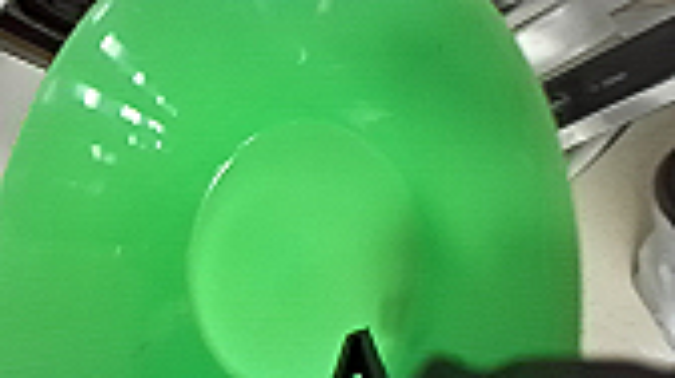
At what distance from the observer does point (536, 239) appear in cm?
9.7

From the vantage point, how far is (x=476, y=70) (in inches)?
4.13

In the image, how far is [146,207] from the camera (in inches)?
7.76

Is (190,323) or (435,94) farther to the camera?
(190,323)

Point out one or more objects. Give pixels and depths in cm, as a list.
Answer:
- green bowl (295, 203): 19.7 cm

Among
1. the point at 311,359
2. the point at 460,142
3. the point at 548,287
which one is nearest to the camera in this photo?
the point at 548,287

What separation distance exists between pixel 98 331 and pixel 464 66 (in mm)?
208

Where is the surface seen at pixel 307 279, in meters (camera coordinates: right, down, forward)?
(-0.015, 0.048, 0.190)

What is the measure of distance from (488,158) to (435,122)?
2.9cm

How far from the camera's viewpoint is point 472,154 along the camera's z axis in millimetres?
123

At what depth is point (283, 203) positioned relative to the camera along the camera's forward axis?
0.20 meters

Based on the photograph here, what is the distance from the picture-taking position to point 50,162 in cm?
18.4

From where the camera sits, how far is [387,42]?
0.439 feet

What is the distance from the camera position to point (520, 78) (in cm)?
8.9

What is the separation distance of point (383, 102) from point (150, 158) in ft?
0.42

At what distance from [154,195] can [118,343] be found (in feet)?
0.26

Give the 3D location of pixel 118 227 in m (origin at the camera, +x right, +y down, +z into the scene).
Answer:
(-0.116, 0.020, 0.193)
